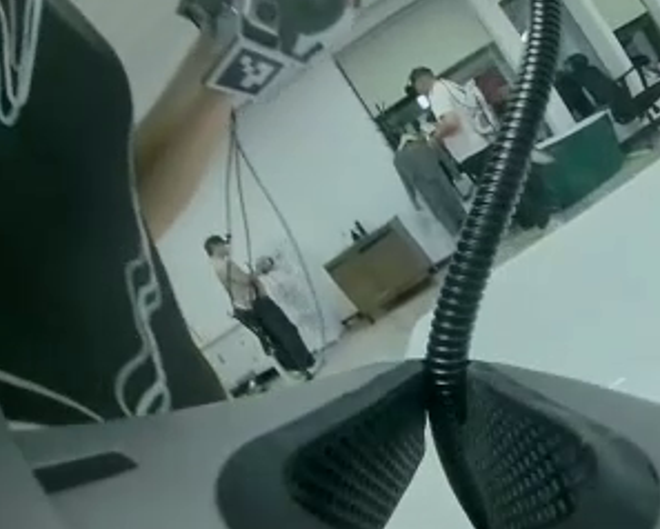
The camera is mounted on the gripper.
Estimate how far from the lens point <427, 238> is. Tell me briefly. Roughly 3.19 meters.
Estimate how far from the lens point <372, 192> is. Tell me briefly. Roughly 3.24 meters.
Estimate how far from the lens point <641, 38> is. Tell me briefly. Roughly 1.86 meters.
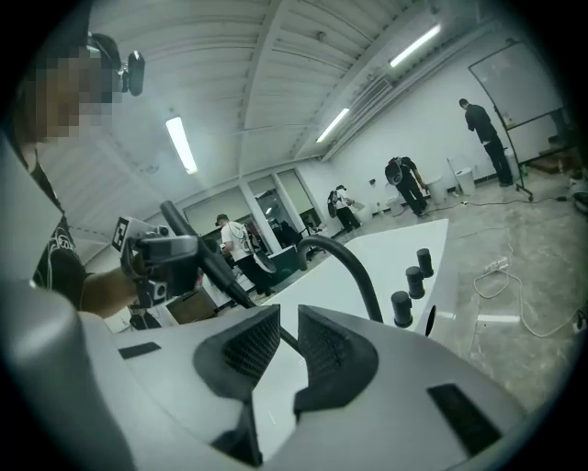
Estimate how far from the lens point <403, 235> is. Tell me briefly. Roughly 0.71 meters.
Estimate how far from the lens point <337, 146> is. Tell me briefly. Roughly 3.42 meters.
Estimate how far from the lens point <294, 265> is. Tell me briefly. Roughly 2.85 meters.
